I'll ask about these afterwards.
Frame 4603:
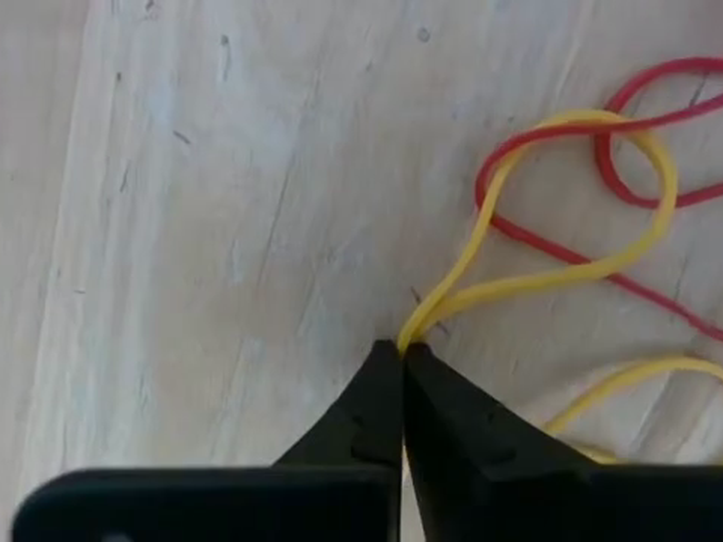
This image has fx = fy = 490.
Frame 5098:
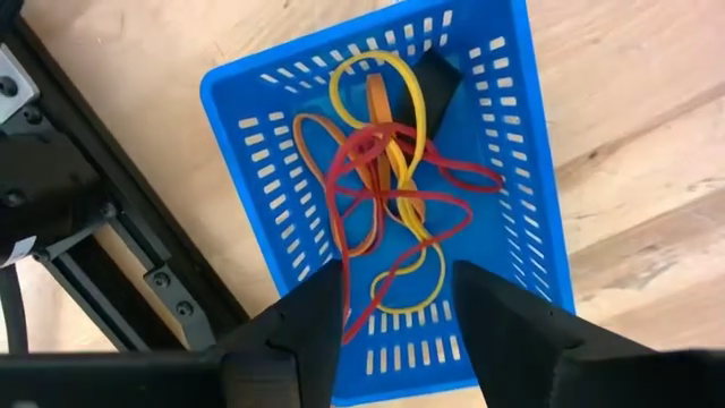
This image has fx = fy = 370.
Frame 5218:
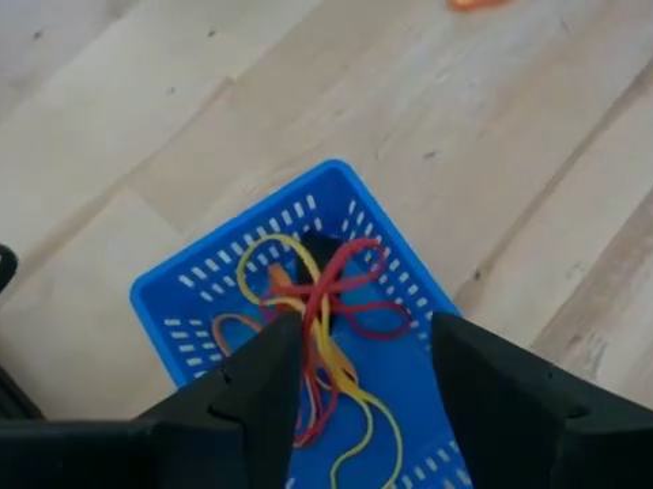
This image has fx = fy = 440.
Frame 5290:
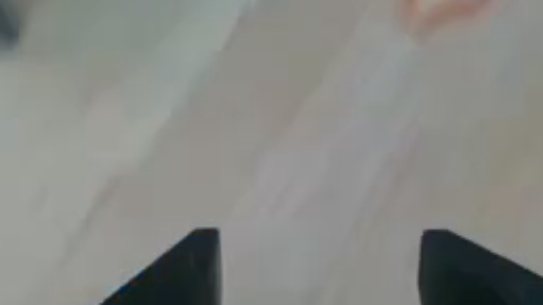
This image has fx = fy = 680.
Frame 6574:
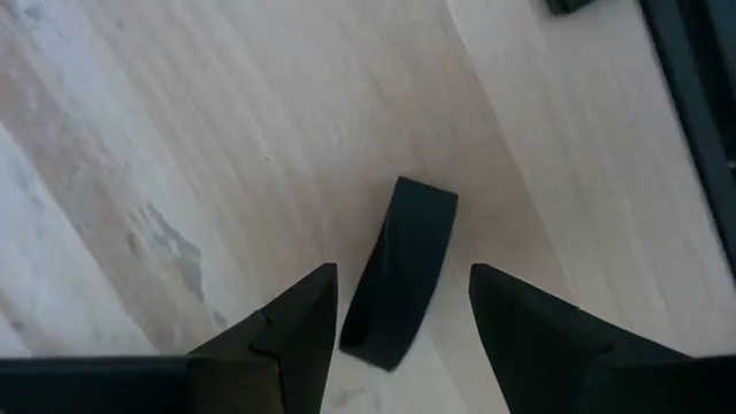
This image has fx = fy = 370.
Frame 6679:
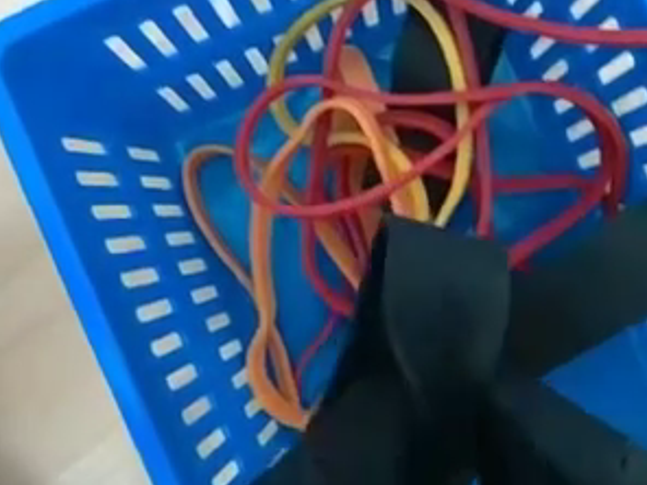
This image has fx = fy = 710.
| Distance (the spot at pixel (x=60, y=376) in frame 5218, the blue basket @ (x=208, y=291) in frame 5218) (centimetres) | 9.6 |
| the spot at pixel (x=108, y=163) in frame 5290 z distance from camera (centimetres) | 30.1 |
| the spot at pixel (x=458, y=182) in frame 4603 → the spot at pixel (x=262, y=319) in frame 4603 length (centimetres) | 4.6 |
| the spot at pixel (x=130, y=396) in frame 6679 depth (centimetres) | 12.3 |
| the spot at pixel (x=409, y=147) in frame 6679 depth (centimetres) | 14.5 |
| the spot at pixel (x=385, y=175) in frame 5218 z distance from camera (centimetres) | 25.9 |
